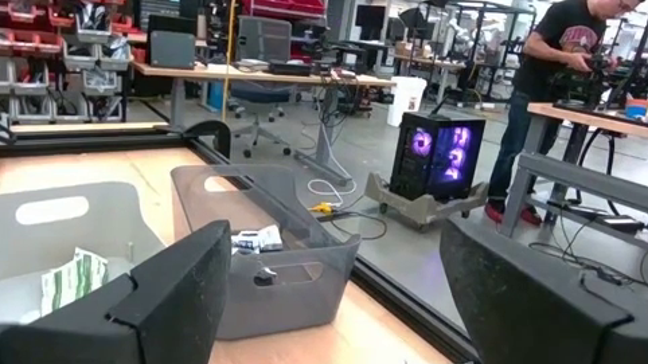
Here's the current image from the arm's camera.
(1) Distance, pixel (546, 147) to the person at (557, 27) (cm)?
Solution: 61.8 centimetres
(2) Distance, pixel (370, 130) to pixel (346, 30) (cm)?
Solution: 117.2 centimetres
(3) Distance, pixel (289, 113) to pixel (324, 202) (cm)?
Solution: 210.4 centimetres
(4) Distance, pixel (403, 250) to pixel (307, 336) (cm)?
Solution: 191.1 centimetres
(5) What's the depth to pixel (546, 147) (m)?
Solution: 2.329 metres
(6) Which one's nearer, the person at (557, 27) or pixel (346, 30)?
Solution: The person at (557, 27)
